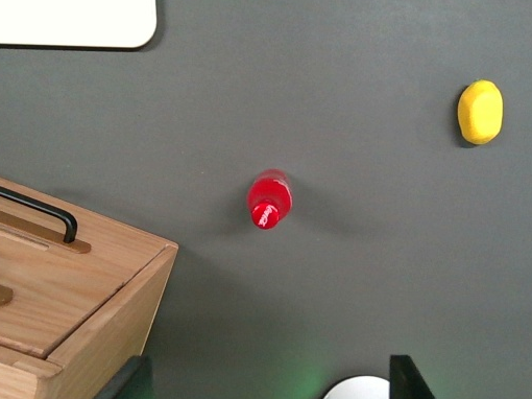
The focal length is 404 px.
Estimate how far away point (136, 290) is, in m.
0.41
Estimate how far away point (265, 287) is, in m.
0.61
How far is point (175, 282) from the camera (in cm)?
60.1
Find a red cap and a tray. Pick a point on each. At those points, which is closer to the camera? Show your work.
Red cap: pixel (266, 218), depth ≈ 39.1 cm
Tray: pixel (52, 9), depth ≈ 50.2 cm
Compare the depths: 39.1 < 50.2
Answer: red cap
